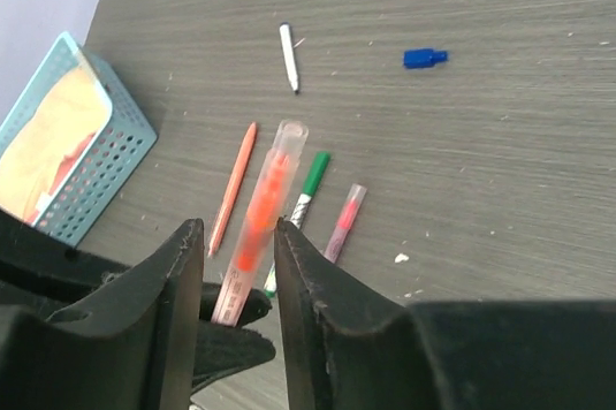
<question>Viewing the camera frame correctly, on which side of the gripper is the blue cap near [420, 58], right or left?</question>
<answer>Right.</answer>
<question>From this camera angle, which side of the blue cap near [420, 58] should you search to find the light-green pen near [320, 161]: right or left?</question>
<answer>Left.</answer>
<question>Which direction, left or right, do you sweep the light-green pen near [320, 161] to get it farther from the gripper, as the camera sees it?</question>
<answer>Right.</answer>
